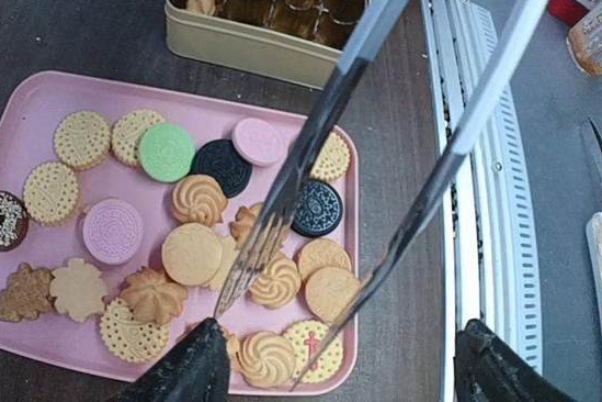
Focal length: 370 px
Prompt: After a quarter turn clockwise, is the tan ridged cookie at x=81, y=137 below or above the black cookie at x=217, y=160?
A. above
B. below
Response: A

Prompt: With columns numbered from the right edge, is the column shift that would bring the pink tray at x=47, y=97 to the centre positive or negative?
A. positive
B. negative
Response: B

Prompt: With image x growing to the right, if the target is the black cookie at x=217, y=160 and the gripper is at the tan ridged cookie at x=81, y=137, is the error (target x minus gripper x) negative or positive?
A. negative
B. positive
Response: B

